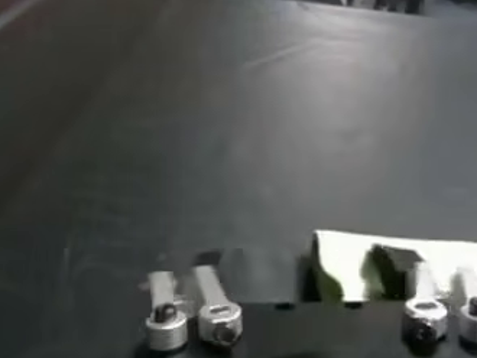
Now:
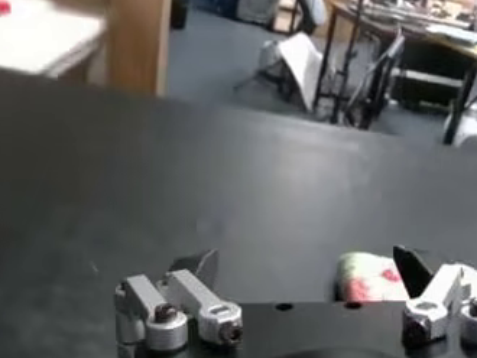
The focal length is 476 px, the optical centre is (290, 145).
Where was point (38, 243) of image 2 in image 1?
[193, 161]
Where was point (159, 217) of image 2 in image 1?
[302, 126]
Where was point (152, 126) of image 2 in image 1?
[252, 27]
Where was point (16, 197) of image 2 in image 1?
[149, 113]
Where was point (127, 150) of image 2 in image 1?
[239, 56]
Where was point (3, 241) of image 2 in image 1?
[158, 161]
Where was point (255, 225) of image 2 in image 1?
[401, 129]
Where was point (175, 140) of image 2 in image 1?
[281, 42]
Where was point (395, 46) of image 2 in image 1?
out of view
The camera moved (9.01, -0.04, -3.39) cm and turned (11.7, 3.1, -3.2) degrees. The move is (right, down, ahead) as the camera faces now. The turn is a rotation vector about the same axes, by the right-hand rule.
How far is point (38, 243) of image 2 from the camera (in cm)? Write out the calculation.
Match in image 1: (193, 161)
Lens distortion: small
Corrected for the turn = (193, 161) rotated by (-11.7, -3.1, 3.2) degrees = (159, 255)
Shift in x = 159 - 38 = 121 px
Pixels from centre = 159 - 290 = -131 px
Depth = (focal length · move right - pixels from centre · move ahead) / shift = (476 · 9.01 - (-131) · (-3.39)) / 121 = (4288.76 - 444.09) / 121 = 3844.67 / 121 = 31.8 cm
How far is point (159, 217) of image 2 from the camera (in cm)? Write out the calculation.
Match in image 1: (302, 126)
Lens distortion: small
Corrected for the turn = (302, 126) rotated by (-11.7, -3.1, 3.2) degrees = (274, 224)
Shift in x = 274 - 159 = 115 px
Pixels from centre = 274 - 290 = -16 px
Depth = (focal length · move right - pixels from centre · move ahead) / shift = (476 · 9.01 - (-16) · (-3.39)) / 115 = (4288.76 - 54.24) / 115 = 4234.52 / 115 = 36.8 cm
